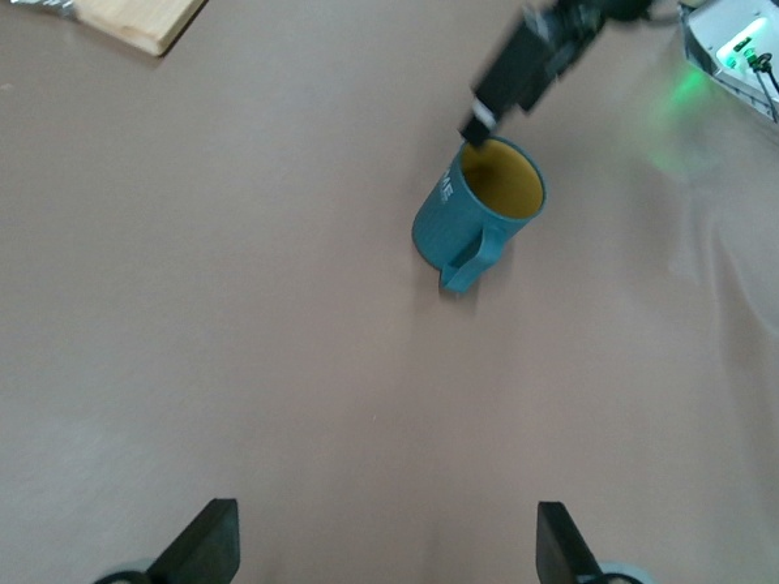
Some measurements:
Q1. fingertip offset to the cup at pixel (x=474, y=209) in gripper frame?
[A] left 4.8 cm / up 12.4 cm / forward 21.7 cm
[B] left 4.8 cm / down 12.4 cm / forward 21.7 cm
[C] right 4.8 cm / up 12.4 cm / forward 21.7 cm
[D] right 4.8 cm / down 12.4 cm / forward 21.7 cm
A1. [C] right 4.8 cm / up 12.4 cm / forward 21.7 cm

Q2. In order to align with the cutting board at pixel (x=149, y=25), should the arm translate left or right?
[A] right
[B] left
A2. [B] left

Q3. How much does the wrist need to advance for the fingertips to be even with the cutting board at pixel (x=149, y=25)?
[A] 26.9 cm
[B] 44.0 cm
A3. [A] 26.9 cm

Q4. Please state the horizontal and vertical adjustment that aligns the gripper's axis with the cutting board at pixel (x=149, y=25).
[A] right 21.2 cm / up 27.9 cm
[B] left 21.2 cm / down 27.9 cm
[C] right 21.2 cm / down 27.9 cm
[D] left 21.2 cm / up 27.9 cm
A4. [D] left 21.2 cm / up 27.9 cm

